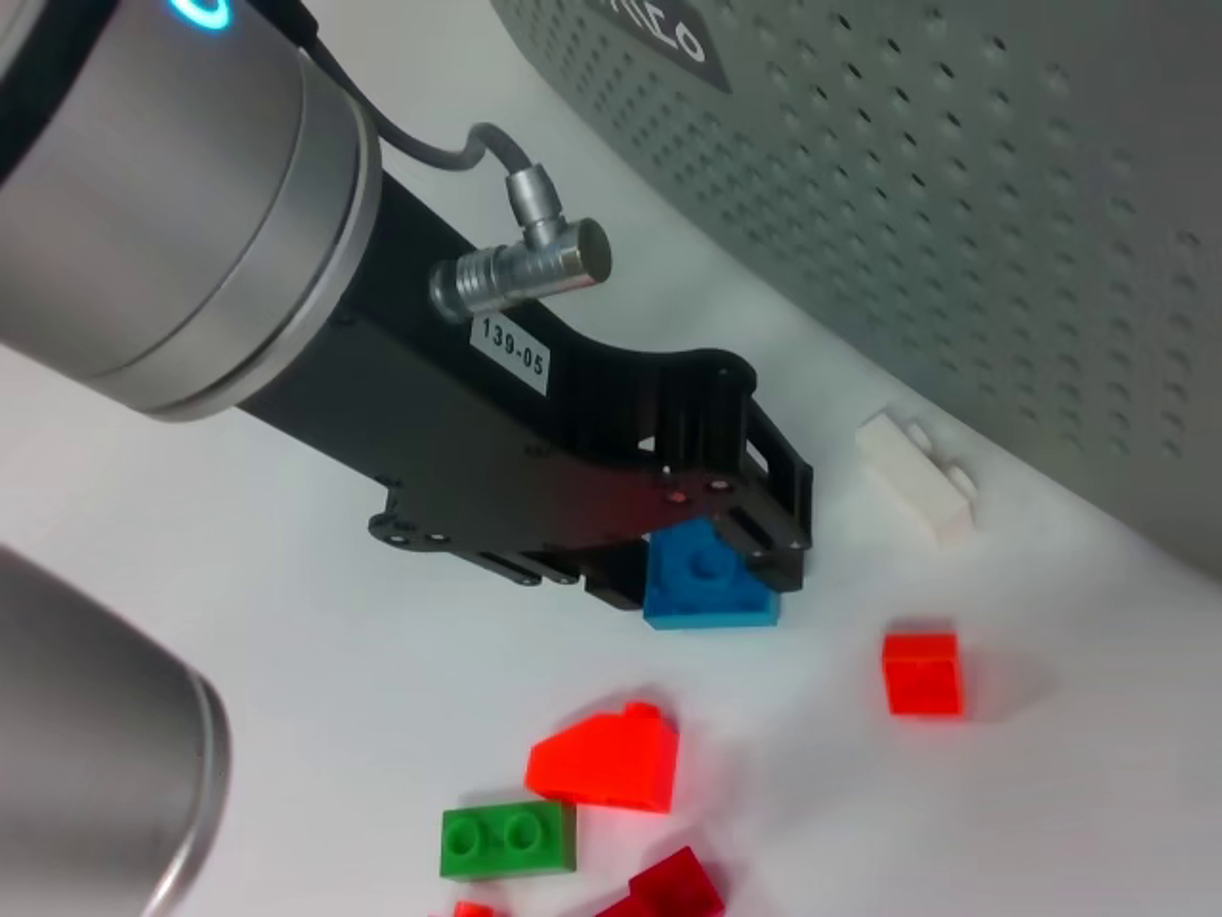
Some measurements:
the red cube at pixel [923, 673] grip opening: 1.6 cm
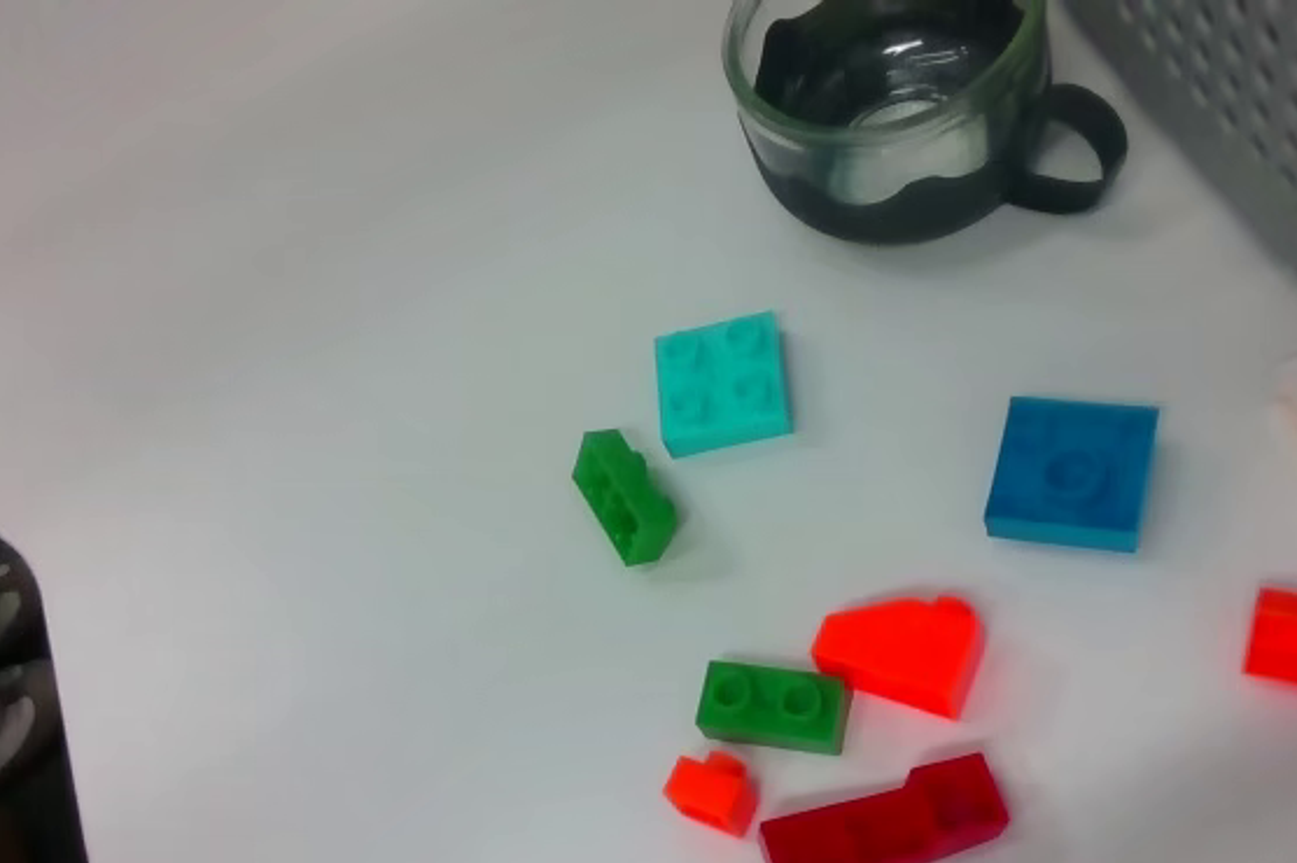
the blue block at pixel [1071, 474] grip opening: 3.2 cm
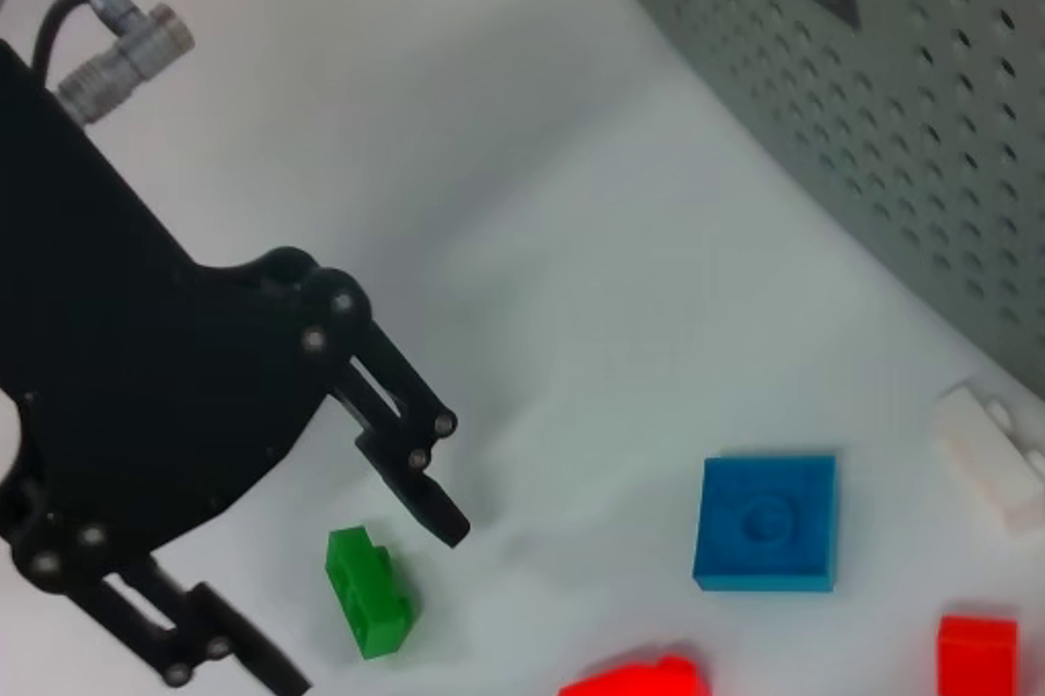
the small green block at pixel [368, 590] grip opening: 1.6 cm
